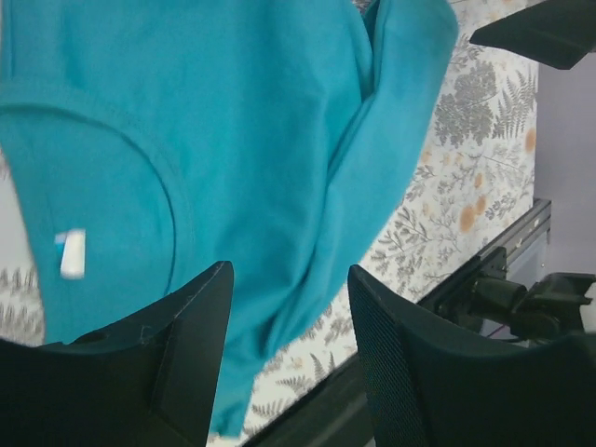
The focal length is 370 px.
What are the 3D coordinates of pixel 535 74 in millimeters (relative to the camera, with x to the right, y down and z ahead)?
(380, -236, 561)

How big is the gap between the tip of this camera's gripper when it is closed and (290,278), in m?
0.12

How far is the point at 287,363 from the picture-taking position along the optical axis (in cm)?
33.4

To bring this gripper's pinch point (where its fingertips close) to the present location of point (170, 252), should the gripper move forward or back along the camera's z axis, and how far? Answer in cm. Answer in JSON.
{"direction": "forward", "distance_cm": 9.7}

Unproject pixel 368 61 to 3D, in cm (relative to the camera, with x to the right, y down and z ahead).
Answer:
(6.2, -13.1, 28.9)

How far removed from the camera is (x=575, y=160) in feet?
2.03

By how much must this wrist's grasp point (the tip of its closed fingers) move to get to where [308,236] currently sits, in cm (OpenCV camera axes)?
(1.4, -1.1, 11.5)

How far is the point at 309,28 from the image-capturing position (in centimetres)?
25.4

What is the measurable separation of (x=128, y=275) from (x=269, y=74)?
163 millimetres

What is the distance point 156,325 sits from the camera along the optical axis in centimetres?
8.2

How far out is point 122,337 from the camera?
0.236 ft

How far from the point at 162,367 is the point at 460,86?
1.556 feet

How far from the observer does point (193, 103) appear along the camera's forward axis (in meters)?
0.23

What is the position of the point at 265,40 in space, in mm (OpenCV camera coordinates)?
(-17, -127, 247)

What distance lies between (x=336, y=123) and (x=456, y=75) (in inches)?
9.53

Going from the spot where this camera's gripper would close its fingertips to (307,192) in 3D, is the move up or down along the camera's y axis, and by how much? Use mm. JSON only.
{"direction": "up", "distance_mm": 43}

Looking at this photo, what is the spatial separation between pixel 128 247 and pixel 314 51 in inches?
7.13

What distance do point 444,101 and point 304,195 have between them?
0.856ft

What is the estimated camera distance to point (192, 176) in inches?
9.54

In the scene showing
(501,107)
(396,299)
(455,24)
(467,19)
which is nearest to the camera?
(396,299)

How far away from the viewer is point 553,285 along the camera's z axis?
0.46 m

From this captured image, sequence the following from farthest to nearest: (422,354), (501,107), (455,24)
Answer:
(501,107) > (455,24) > (422,354)

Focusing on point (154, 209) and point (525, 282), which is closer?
point (154, 209)

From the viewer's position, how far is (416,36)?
0.32 metres

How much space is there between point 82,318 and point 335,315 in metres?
0.23

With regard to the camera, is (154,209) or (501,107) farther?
(501,107)

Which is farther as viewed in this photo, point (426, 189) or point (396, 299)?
point (426, 189)
